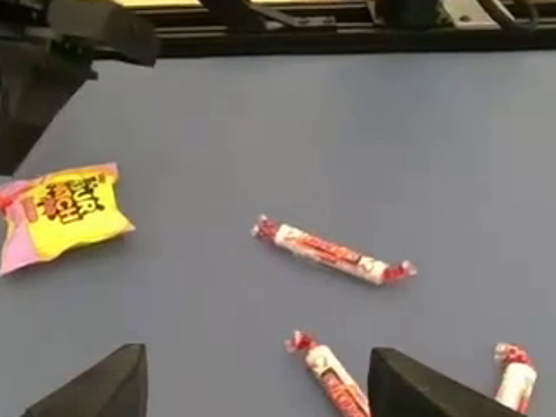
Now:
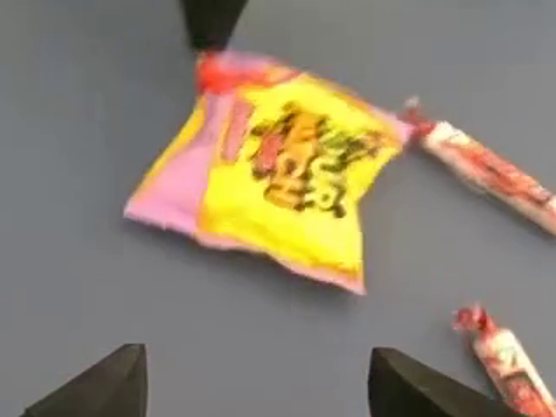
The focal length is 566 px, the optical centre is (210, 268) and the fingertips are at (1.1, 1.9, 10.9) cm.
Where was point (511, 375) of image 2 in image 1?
[324, 372]
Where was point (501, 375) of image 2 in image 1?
[318, 374]
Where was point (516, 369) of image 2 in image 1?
[327, 367]
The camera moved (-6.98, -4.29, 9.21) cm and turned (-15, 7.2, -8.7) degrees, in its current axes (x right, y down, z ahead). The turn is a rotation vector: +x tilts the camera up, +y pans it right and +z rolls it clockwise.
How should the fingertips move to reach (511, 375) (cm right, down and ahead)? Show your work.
Match in image 1: (324, 372)
Lens distortion: small
With the camera's turn undone = (324, 372) rotated by (15, -7.2, 8.7) degrees = (245, 233)
Parallax in x = 245 - 511 = -266 px
Pixels from centre = 245 - 210 = 35 px
Depth = (focal length * move right - pixels from centre * move ahead) / parallax = (566 * (-6.98) - 35 * 9.21) / (-266) = (-3950.68 - 322.35) / (-266) = -4273.03 / (-266) = 16.1 cm
Right of the camera = (x - centre x) * depth / focal length = (511 - 210) * 16.1 / 566 = 8.6 cm
Down from the camera = (y - centre y) * depth / focal length = (375 - 268) * 16.1 / 566 = 3.0 cm
Offset = (right, down, depth) - fingertips = (8.6, 3.0, 16.1) - (1.1, 1.9, 10.9) = (7.5, 1.1, 5.2) cm
Would closing now pinch that exact spot? no
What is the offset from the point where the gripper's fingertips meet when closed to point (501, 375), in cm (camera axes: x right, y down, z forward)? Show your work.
Match in image 1: (318, 374)
Lens distortion: small
With the camera's turn undone = (318, 374) rotated by (15, -7.2, 8.7) degrees = (239, 234)
Parallax in x = 239 - 501 = -262 px
Pixels from centre = 239 - 210 = 29 px
Depth = (focal length * move right - pixels from centre * move ahead) / parallax = (566 * (-6.98) - 29 * 9.21) / (-262) = (-3950.68 - 267.09) / (-262) = -4217.77 / (-262) = 16.1 cm
Right of the camera = (x - centre x) * depth / focal length = (501 - 210) * 16.1 / 566 = 8.3 cm
Down from the camera = (y - centre y) * depth / focal length = (375 - 268) * 16.1 / 566 = 3.0 cm
Offset = (right, down, depth) - fingertips = (8.3, 3.0, 16.1) - (1.1, 1.9, 10.9) = (7.2, 1.1, 5.2) cm
Would closing now pinch that exact spot? no
